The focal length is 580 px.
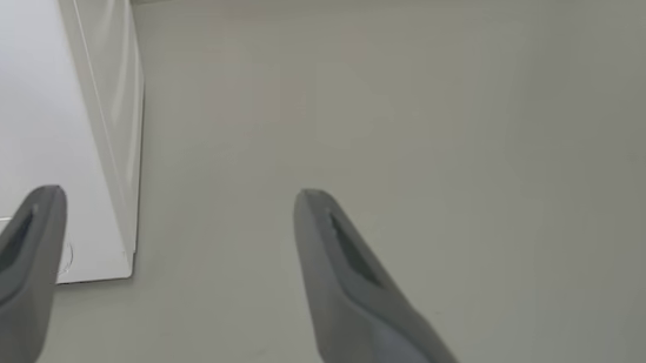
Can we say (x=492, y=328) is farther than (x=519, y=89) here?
No

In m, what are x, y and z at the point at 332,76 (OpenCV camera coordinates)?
(0.013, -0.161, 0.927)

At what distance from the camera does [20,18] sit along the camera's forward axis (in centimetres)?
38.1

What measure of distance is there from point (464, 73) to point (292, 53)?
0.852 feet

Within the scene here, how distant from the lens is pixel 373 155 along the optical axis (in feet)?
2.593

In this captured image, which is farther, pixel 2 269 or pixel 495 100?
pixel 495 100

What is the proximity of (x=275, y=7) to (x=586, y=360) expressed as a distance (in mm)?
761

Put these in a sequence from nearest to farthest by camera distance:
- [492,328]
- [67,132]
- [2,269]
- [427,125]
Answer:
[2,269], [67,132], [492,328], [427,125]

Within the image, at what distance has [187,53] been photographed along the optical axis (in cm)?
98.0

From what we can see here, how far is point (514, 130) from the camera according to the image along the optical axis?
0.833 meters

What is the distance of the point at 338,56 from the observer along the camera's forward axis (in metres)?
0.970

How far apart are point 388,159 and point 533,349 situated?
0.273 meters

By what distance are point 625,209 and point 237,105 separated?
0.479 meters

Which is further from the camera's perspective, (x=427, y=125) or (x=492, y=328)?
(x=427, y=125)

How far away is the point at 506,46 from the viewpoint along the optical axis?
3.255 feet

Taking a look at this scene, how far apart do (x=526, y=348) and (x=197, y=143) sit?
43.9 cm

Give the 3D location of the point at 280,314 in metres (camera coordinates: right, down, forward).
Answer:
(-0.044, 0.132, 0.610)

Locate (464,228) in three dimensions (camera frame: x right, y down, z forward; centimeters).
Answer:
(14.5, 4.8, 70.7)

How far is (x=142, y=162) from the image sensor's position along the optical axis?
764 mm

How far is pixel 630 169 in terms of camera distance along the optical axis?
78.2 centimetres

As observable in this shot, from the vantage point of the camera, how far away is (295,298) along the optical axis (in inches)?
24.64

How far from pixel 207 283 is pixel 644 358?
0.391 m

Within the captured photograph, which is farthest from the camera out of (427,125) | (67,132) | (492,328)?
(427,125)
